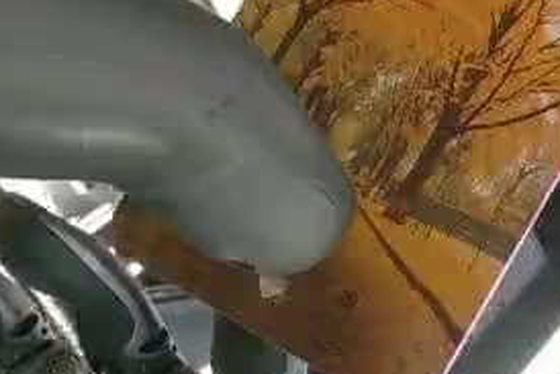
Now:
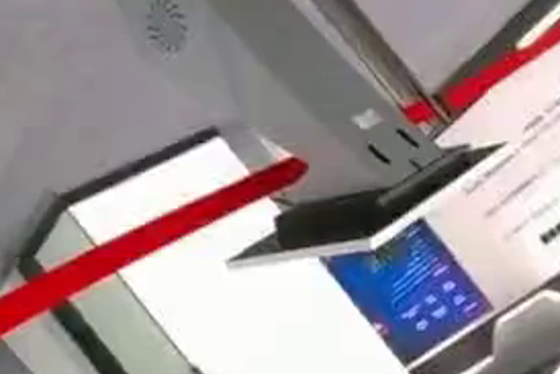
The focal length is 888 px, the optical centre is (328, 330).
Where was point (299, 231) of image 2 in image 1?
out of view
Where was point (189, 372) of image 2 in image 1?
out of view
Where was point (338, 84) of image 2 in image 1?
out of view
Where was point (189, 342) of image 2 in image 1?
out of view
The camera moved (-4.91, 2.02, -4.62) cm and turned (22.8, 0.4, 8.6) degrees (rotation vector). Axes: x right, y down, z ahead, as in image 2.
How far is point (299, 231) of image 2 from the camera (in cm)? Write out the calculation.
Match in image 1: out of view, so can't triangulate
Depth by eye ~ 144.3 cm
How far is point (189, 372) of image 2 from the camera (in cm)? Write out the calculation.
Match in image 1: out of view, so can't triangulate
Depth by eye ~ 342.2 cm
